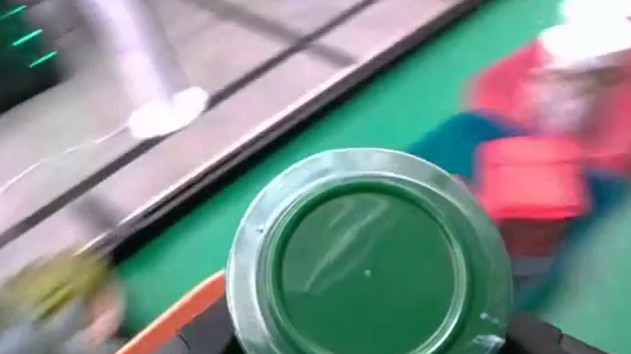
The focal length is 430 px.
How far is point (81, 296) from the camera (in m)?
0.284
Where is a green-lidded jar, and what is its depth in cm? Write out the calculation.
Location: (369, 285)
Endpoints: (226, 288), (511, 288)
Apparent span = 511 - 226 = 285 px
True span ≈ 4.8 cm
Depth = focal length * true span / apparent span = 430 * 4.8 / 285 = 7.2 cm
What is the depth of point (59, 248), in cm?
166.3
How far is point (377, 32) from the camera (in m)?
2.340
